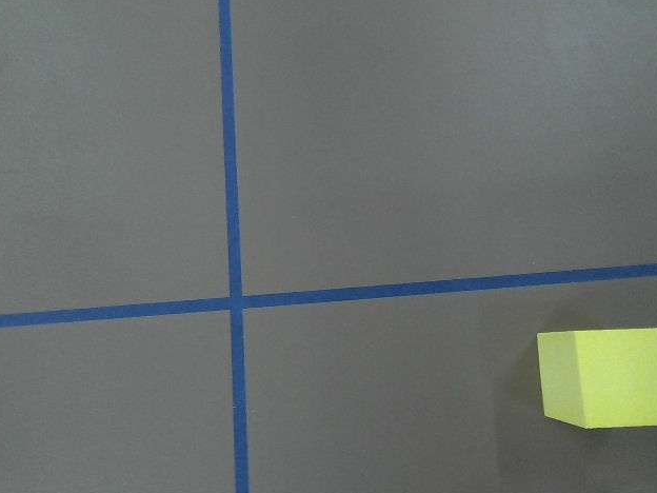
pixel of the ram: no ram in this image
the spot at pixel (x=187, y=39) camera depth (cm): 42.7
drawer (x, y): not in the image
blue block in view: 0
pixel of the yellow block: (x=603, y=376)
